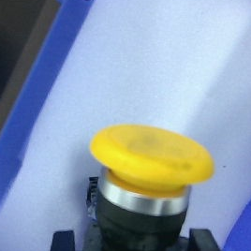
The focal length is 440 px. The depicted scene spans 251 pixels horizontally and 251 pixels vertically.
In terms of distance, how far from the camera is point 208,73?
30.7 cm

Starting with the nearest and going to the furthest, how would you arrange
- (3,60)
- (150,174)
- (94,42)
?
(150,174) → (94,42) → (3,60)

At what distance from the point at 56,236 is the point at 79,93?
6.20 inches

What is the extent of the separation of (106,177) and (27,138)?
2.23 inches

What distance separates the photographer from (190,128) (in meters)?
0.32

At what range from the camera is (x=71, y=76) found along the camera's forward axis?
29.4 centimetres

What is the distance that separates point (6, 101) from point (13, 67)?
0.03m

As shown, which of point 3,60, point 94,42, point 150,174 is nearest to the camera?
point 150,174

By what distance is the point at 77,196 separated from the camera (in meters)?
0.32

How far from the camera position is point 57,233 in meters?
0.15

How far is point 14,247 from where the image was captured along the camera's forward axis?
319mm

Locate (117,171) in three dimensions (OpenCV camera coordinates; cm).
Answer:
(-0.3, 1.5, 14.5)

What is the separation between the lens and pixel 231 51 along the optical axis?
305mm

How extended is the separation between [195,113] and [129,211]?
182 mm

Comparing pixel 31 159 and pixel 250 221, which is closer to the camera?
pixel 31 159

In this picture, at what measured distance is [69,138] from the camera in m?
0.30

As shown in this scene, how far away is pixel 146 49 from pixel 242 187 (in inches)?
4.99

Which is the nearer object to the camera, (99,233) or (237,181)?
(99,233)

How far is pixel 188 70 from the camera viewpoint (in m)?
0.30

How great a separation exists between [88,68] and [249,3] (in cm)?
11.9

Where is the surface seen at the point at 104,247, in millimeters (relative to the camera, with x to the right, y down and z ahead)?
(-7, 40, 147)

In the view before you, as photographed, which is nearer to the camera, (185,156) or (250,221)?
(185,156)

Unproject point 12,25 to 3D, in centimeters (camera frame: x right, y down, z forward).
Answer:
(-8.1, -7.2, 30.6)
